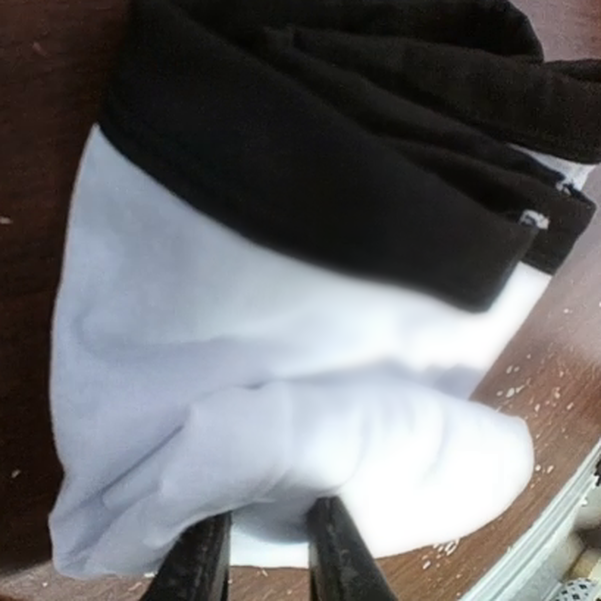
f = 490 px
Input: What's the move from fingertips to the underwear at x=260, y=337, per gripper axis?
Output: left 0.1 cm, up 4.0 cm, forward 0.8 cm
